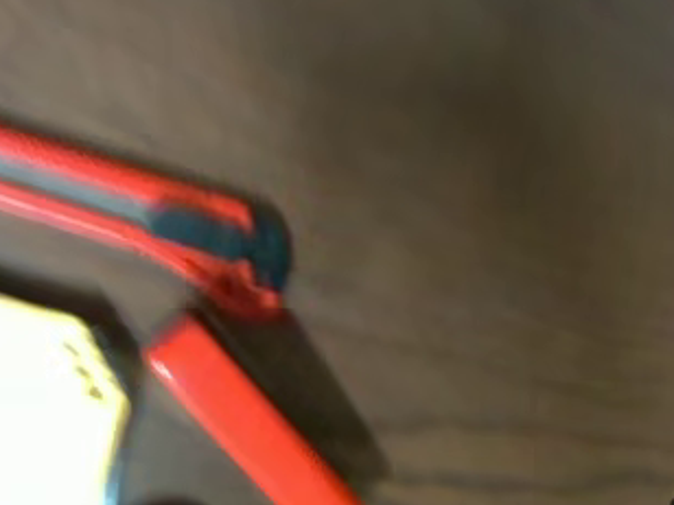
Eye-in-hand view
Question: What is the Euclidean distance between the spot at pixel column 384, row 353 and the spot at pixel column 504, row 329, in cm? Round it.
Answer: 5 cm

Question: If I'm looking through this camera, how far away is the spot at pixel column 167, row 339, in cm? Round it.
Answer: 22 cm

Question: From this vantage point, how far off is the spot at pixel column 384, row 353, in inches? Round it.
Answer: 11 in

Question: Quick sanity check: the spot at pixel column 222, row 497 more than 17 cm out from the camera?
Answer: yes

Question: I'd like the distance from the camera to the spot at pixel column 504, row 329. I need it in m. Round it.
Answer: 0.28 m

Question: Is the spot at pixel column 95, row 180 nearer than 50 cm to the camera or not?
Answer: yes

